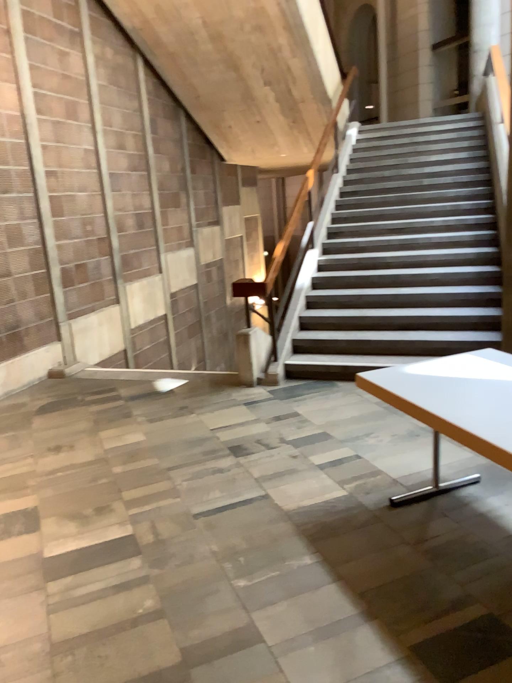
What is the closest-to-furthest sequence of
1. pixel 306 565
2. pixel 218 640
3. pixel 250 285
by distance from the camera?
pixel 218 640 < pixel 306 565 < pixel 250 285

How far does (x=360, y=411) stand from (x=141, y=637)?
249cm

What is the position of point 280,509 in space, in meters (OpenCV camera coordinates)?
(0.13, 0.94, 3.02)

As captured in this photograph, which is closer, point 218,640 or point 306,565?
point 218,640

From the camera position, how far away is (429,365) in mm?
2883

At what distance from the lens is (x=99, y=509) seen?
10.3 ft

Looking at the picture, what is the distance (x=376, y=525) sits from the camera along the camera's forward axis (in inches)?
110

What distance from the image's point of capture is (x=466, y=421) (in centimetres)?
222

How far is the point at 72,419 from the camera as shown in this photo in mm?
4516

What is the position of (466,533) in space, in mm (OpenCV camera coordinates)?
(1011, 952, 2686)

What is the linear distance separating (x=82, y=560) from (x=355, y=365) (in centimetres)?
292

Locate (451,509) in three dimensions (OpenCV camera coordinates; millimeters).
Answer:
(1008, 903, 2895)

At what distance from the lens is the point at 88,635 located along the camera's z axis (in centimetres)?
223

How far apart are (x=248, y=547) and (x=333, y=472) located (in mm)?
867

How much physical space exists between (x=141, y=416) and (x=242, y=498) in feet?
5.24

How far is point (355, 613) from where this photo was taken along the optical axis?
2.23 meters

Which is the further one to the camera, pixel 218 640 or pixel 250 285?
pixel 250 285

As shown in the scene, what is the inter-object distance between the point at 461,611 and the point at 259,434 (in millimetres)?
1991

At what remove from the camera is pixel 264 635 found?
2.17 metres

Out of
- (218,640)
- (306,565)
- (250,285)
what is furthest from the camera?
(250,285)

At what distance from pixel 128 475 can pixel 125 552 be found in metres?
0.84

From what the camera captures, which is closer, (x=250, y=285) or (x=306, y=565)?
(x=306, y=565)

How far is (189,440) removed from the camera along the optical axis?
399 cm
